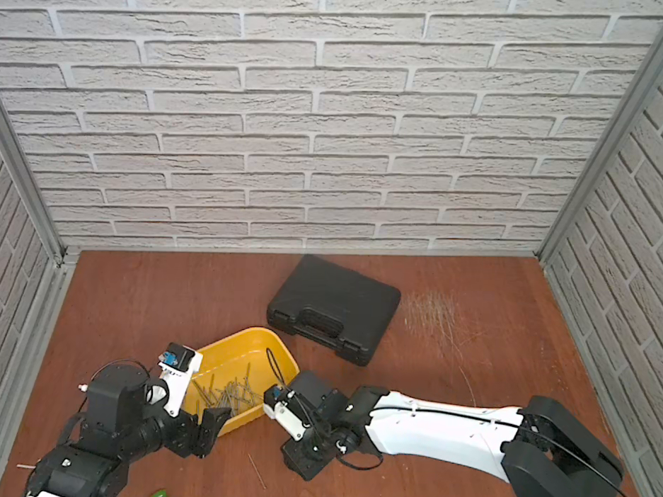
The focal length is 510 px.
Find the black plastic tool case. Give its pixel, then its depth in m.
(350, 311), 1.043 m
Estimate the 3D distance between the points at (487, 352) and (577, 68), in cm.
55.2
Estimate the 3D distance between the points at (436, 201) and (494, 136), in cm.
18.4
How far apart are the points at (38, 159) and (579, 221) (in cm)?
118.6
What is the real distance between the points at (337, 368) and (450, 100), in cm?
55.9
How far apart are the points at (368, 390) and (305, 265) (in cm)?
51.1
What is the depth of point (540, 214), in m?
1.180
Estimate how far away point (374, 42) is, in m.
0.890
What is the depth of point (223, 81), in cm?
94.2
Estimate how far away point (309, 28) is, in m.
0.870
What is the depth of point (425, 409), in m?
0.592
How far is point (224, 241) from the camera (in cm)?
125.3
